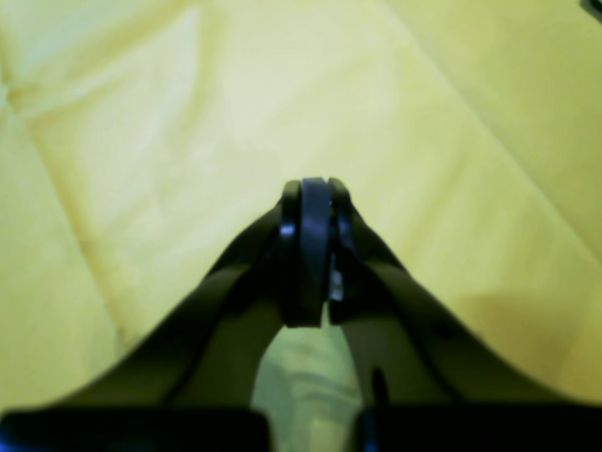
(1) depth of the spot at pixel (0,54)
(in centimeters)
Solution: 23.4 centimetres
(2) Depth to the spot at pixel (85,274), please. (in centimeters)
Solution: 19.6 centimetres
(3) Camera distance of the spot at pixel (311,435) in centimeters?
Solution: 16.8 centimetres
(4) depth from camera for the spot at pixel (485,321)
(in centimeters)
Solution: 16.9 centimetres
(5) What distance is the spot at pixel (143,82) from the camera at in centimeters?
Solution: 22.0 centimetres
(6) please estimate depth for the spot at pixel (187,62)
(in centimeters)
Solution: 22.1 centimetres
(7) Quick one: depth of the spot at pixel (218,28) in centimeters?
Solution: 22.4 centimetres
